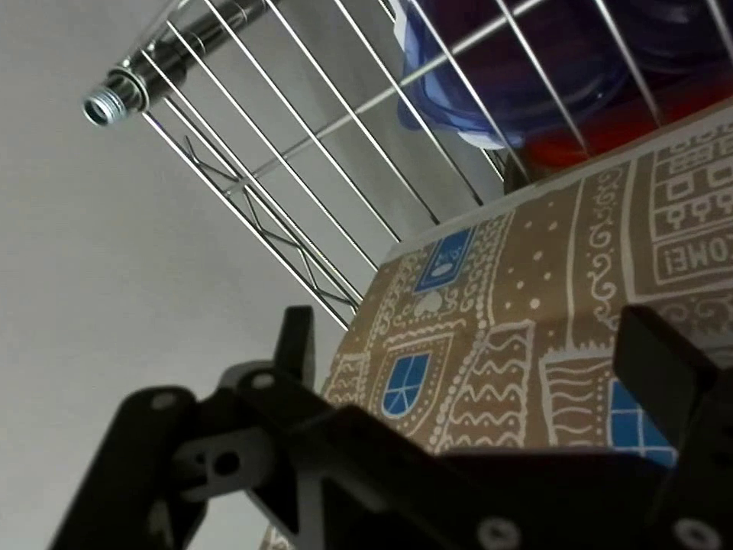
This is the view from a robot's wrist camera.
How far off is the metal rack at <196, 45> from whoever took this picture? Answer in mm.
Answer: ~339 mm
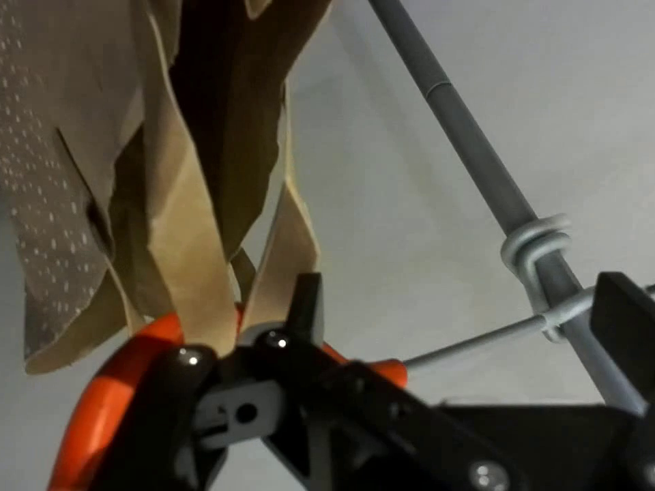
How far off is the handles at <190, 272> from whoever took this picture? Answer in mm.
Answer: ~136 mm
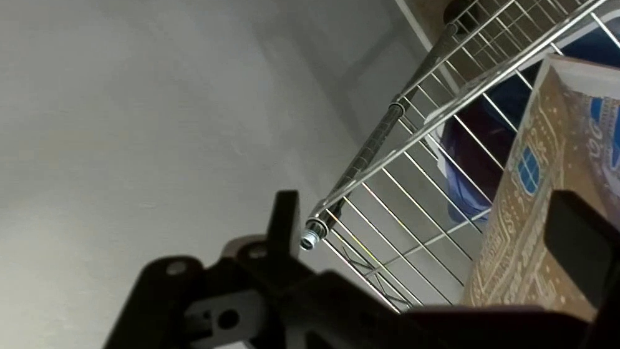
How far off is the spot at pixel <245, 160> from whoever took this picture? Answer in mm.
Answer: ~645 mm
